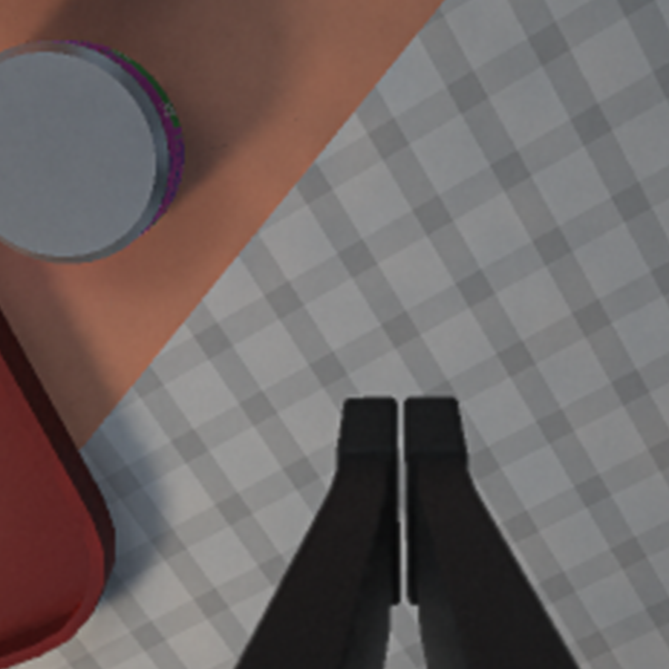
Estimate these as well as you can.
Guess how far the can near <64, 148> is from the lens. I'd estimate 33.4 centimetres.
Need the closer of the spot at <59, 408> and the spot at <635, 73> to the camera. Pretty sure it's the spot at <635, 73>.
does the spot at <217, 67> sit further than 50 centimetres away from the lens No.
What's the distance from my viewpoint to the spot at <7, 318>? It's 39.5 centimetres away.
For the log: distance between the can near <64, 148> and the spot at <105, 405>? They're about 12.4 centimetres apart.
Between the spot at <59, 408> and the spot at <635, 73>, what's the distance? My estimate is 28.7 centimetres.
I'm wondering how far the spot at <439, 119> is from the spot at <217, 67>. Around 9.2 centimetres, point to point.
